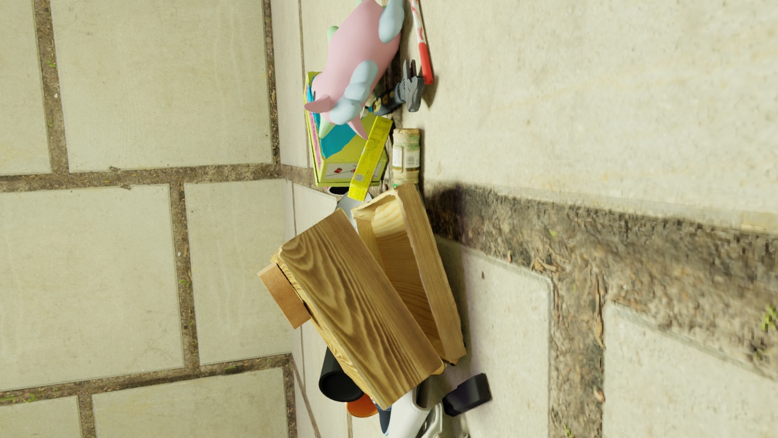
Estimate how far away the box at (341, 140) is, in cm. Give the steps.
Edges: (317, 71), (334, 186)
True size ≈ 21.3 cm
Size in pixels = sqrt((334 - 317)^2 + (186 - 71)^2) = 116 px
Focal length ≈ 560 px
Depth = focal length * true size / size in pixels = 560 * 21.3 / 116 = 102.8 cm
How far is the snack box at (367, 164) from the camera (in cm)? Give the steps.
Edges: (384, 117), (354, 199)
True size ≈ 14.0 cm
Size in pixels = sqrt((384 - 354)^2 + (199 - 117)^2) = 87 px
Depth = focal length * true size / size in pixels = 560 * 14.0 / 87 = 90.1 cm
